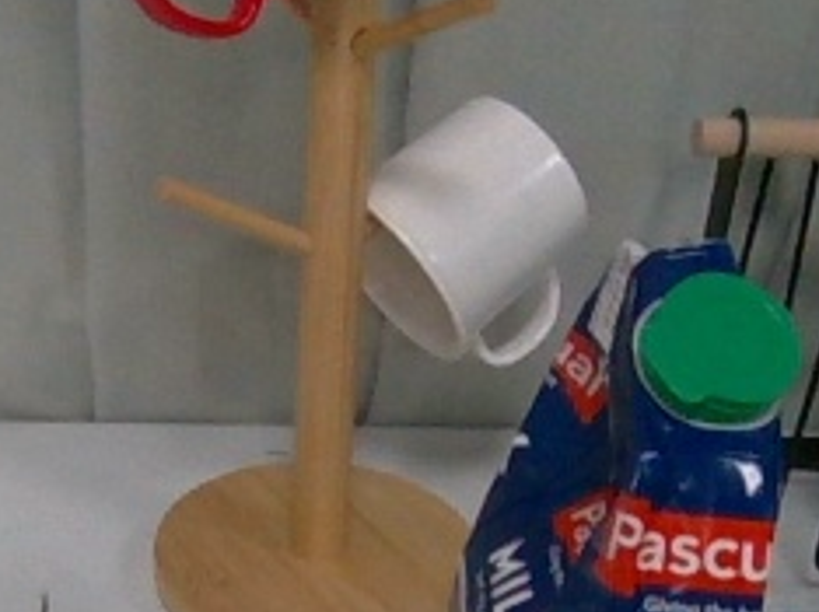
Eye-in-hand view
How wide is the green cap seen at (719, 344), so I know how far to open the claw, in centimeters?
3.1 centimeters
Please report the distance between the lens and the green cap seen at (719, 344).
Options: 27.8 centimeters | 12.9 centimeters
27.8 centimeters
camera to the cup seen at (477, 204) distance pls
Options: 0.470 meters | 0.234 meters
0.470 meters
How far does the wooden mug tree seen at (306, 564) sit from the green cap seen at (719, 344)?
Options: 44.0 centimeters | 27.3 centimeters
27.3 centimeters
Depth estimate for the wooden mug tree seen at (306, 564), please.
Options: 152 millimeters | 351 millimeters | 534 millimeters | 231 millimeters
534 millimeters
